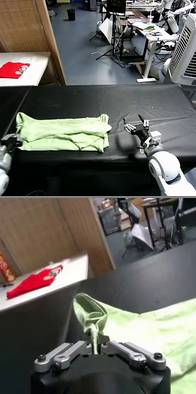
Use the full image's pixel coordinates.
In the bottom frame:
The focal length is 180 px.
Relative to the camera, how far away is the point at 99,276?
631 mm

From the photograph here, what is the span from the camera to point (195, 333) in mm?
277

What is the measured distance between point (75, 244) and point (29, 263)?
40.2cm

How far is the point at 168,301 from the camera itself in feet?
1.20

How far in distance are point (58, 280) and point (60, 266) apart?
0.516ft

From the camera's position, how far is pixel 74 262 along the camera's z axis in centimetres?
100.1

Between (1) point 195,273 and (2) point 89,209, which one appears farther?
(2) point 89,209

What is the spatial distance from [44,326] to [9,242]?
1069 millimetres

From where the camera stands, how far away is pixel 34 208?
4.030 ft

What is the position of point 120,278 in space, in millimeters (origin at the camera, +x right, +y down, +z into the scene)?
(70, -56, 553)

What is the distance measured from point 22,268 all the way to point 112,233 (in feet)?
17.00

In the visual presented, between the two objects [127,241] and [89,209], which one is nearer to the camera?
[89,209]

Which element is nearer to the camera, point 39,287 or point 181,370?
point 181,370

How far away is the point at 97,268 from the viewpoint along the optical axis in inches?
48.38

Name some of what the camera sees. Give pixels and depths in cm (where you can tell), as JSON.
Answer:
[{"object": "T-shirt", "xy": [182, 326], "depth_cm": 29.3}, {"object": "fabric", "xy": [90, 316]}]

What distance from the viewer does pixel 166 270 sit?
0.49m

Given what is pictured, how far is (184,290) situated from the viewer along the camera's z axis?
37.8cm

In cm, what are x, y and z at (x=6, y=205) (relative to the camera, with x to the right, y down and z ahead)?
(-63.8, -62.6, 117.2)
